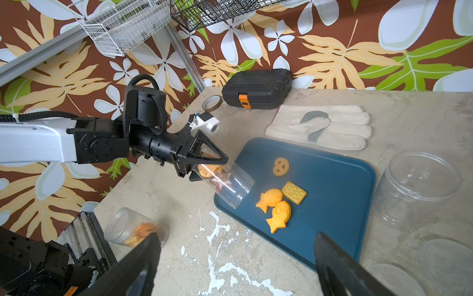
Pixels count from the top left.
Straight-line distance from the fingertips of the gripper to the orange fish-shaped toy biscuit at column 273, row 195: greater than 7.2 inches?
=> yes
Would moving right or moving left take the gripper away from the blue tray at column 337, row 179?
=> left
